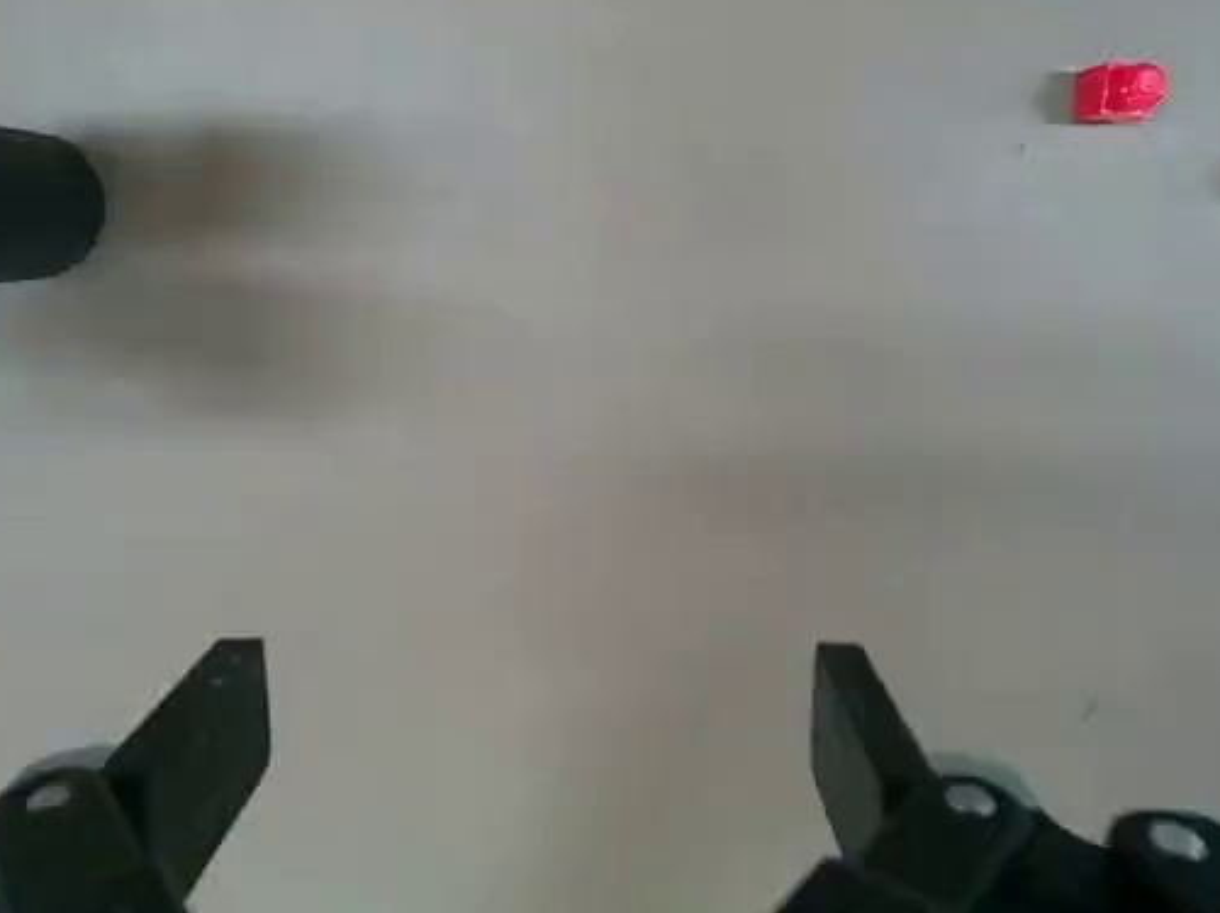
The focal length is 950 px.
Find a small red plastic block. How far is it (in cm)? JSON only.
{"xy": [1114, 93], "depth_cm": 56.9}
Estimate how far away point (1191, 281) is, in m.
0.627
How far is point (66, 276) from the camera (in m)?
0.628
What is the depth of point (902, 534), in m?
0.648
